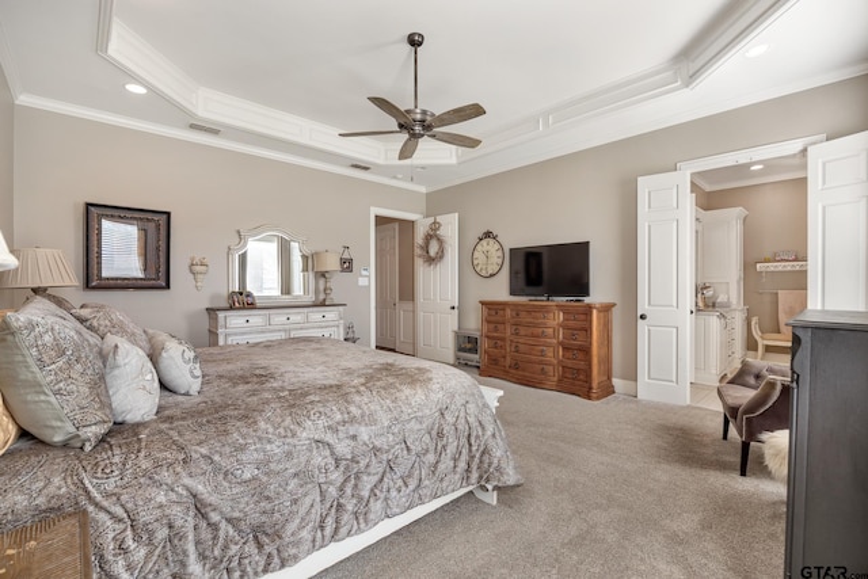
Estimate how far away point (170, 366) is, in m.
1.684
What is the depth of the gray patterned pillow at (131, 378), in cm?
138.2
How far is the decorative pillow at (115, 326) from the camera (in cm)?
188.6
